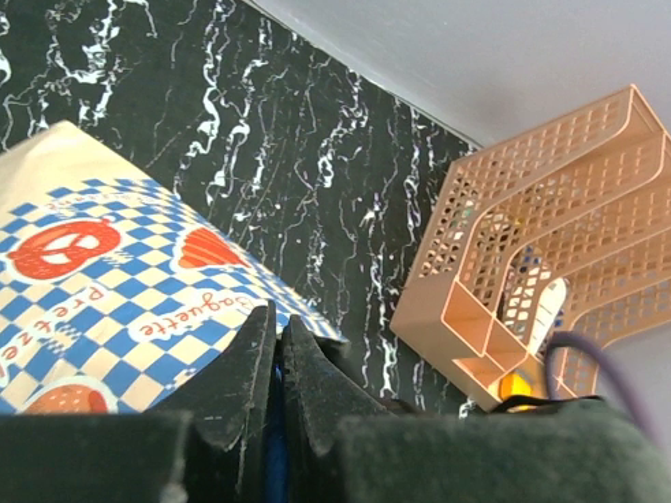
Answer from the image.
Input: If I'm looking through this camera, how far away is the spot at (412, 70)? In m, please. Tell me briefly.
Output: Roughly 0.808 meters.
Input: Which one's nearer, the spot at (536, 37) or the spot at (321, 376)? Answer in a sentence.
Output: Pretty sure it's the spot at (321, 376).
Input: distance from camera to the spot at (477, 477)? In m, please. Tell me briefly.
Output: 0.032 meters, roughly.
